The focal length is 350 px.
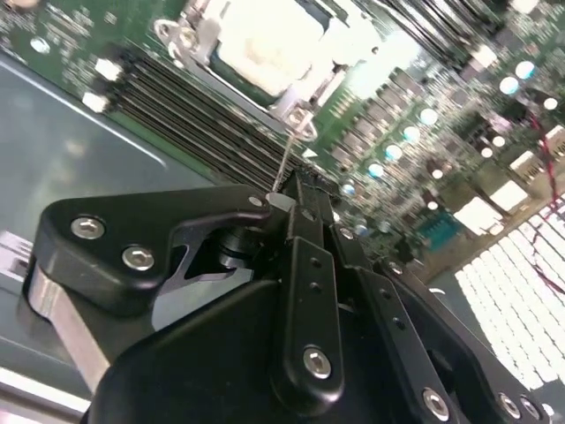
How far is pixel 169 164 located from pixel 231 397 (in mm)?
178

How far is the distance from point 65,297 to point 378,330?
66mm

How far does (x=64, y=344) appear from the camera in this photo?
71mm

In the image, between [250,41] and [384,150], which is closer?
[250,41]

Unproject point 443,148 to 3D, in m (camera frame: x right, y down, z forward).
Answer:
(0.096, -0.036, 0.206)

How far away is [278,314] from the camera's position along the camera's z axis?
7.6 cm

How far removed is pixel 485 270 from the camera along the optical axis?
19.4 cm

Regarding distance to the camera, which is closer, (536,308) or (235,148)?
(536,308)

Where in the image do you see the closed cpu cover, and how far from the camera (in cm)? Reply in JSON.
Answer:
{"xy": [296, 93], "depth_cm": 18.7}

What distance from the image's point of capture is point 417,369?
70mm

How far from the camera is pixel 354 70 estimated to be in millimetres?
185

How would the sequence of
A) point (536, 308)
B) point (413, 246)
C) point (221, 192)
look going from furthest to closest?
1. point (413, 246)
2. point (536, 308)
3. point (221, 192)

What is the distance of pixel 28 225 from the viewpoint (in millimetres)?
258

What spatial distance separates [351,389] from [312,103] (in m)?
0.156

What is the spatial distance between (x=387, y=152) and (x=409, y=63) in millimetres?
49

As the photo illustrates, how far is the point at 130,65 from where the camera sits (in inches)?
7.15

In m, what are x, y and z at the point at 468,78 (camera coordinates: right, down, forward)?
(0.091, -0.064, 0.167)

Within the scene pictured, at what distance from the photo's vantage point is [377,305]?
0.086m

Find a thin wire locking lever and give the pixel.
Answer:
(284, 162)
